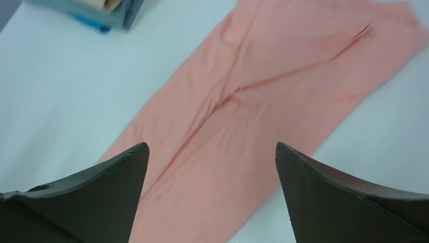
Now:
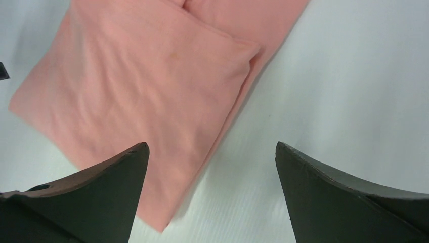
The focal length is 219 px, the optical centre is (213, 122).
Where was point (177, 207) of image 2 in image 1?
out of view
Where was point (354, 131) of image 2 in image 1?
out of view
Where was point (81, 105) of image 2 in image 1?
hidden
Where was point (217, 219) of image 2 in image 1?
out of view
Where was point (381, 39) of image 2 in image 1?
hidden
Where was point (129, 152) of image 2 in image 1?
on the gripper
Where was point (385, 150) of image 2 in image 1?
out of view
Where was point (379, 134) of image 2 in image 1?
out of view
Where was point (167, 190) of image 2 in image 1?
out of view
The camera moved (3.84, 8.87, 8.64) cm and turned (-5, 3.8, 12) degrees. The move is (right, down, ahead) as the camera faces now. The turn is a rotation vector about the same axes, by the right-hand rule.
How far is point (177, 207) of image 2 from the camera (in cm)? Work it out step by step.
In image 1: out of view, so can't triangulate
Depth ≈ 21.4 cm
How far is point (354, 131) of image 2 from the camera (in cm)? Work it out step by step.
In image 1: out of view, so can't triangulate
Depth ≈ 19.3 cm
